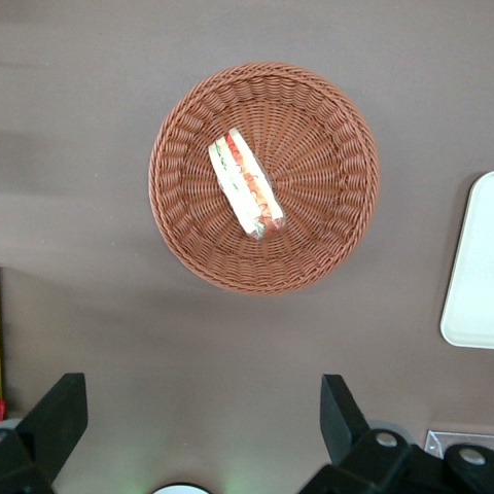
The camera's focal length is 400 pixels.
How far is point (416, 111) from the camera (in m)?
0.537
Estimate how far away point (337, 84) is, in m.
0.529
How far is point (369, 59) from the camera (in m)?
0.522
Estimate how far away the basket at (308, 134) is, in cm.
50.4
